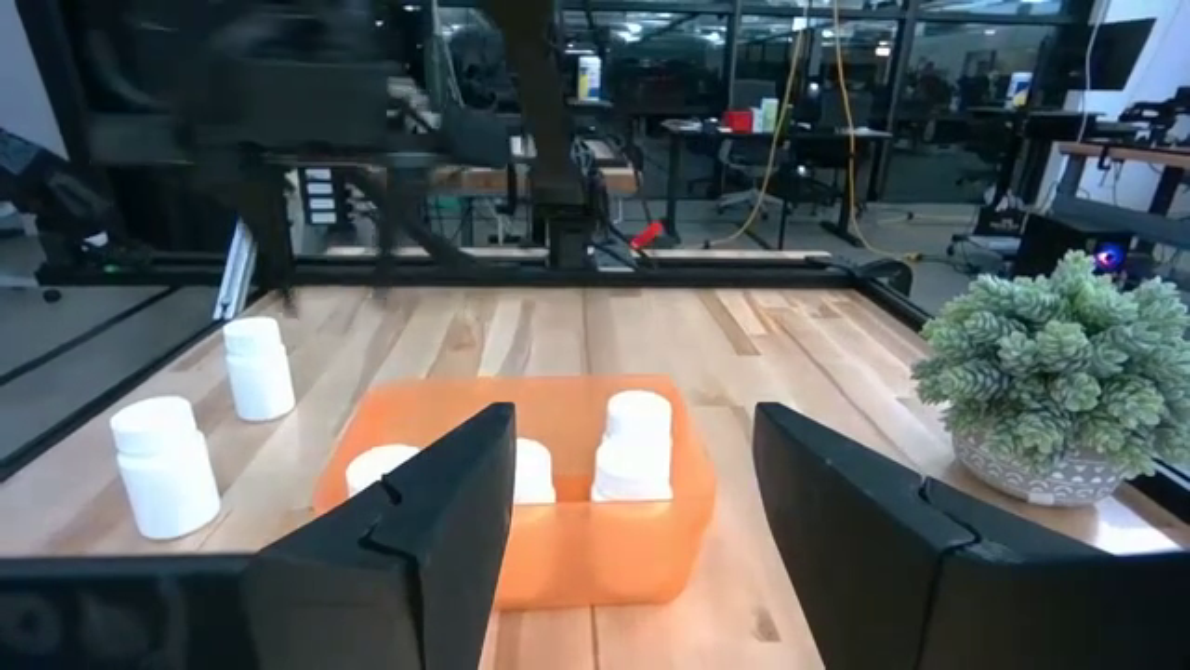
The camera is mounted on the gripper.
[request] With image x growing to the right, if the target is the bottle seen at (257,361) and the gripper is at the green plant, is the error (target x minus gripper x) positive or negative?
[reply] Negative
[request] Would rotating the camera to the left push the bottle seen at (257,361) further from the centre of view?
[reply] No
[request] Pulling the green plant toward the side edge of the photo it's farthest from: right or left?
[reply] Left
